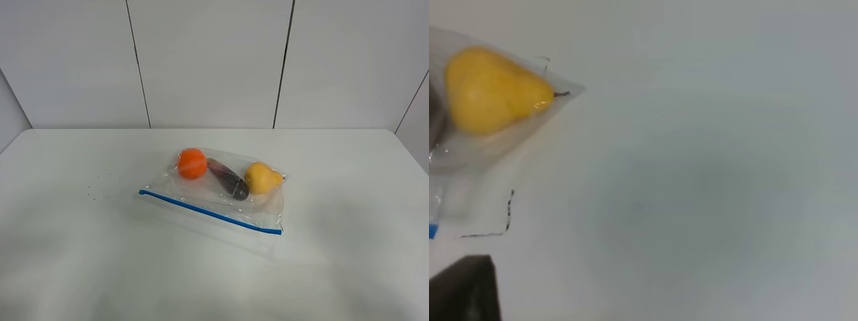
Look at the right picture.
- grip width for the pear near <491, 89>: 7.5 cm
- the pear near <491, 89> camera distance: 49.5 cm
